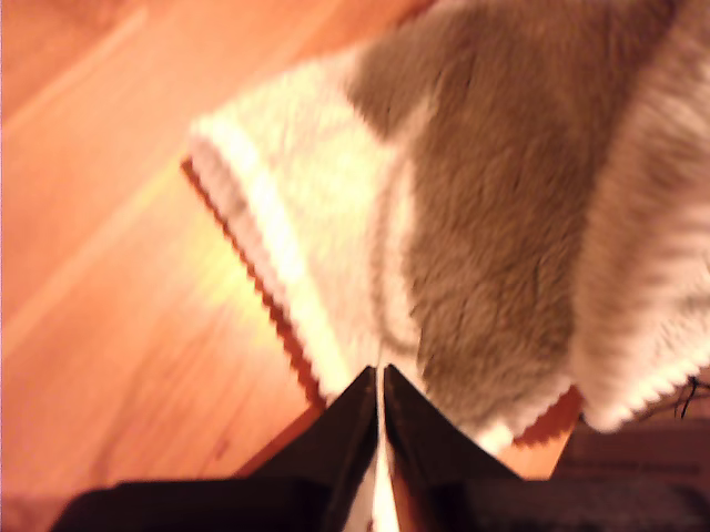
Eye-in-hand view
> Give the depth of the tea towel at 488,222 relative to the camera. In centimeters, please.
The camera is 20.2cm from the tea towel at 488,222.
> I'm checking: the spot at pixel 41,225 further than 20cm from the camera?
no
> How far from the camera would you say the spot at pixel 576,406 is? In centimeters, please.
It's 20.2cm away.
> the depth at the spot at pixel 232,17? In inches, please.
7.6in from the camera.
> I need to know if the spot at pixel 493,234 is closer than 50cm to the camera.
yes
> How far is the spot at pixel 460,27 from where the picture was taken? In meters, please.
About 0.216m.
